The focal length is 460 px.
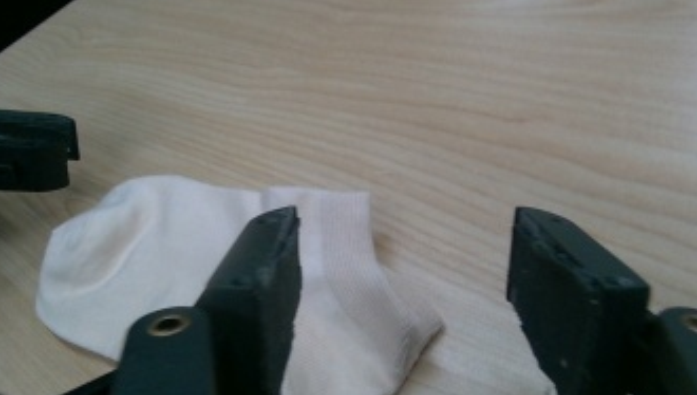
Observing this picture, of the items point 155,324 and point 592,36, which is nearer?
point 155,324

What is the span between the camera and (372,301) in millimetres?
146

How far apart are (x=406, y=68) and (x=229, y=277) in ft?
0.638

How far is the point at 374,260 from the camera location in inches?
6.06

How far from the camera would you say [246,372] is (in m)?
0.073

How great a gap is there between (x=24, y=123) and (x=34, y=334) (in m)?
0.099

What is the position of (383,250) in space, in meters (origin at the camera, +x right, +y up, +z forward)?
(0.014, -0.020, 0.175)

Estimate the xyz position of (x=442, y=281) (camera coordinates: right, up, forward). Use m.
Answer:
(0.033, -0.030, 0.159)

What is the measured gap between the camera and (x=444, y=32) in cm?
25.3

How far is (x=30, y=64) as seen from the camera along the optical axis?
399 millimetres

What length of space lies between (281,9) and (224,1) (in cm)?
6.5

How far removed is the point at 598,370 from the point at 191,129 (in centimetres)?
24.5

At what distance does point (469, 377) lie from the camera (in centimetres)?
13.6

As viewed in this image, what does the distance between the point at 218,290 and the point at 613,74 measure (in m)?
0.197

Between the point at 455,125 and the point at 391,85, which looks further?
the point at 391,85

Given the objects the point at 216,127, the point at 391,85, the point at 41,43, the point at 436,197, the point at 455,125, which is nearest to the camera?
the point at 436,197

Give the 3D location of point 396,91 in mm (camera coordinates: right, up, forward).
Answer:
(24, 53, 233)

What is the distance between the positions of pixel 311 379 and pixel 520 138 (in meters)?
0.126

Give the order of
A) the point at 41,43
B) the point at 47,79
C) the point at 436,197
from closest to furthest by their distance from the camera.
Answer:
1. the point at 436,197
2. the point at 47,79
3. the point at 41,43

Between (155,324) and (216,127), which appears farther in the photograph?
(216,127)

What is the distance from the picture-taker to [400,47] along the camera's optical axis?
0.257 metres

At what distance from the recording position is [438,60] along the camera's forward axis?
240 millimetres

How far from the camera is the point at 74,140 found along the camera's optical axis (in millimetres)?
238
